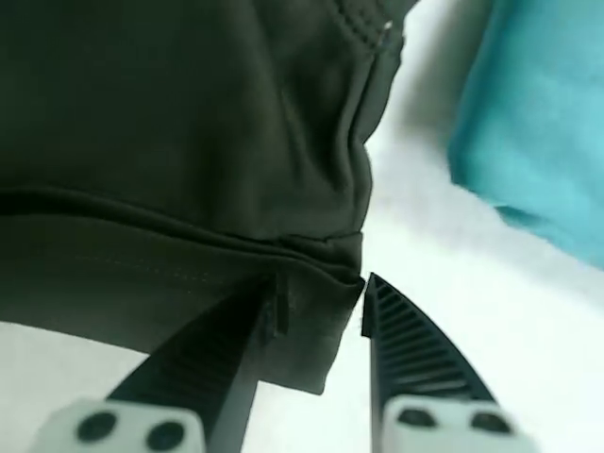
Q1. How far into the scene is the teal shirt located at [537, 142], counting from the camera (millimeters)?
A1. approximately 92 mm

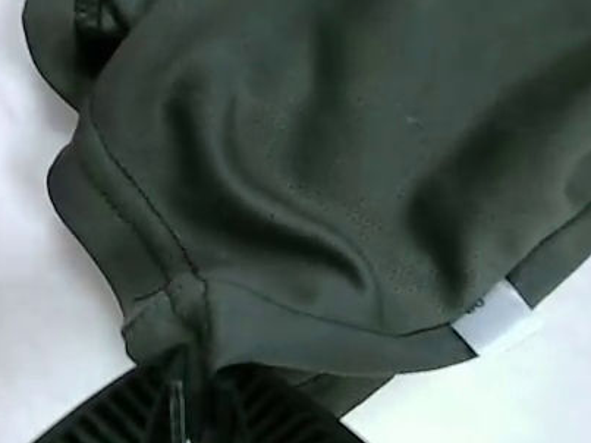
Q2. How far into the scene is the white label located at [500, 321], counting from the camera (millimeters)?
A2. approximately 168 mm

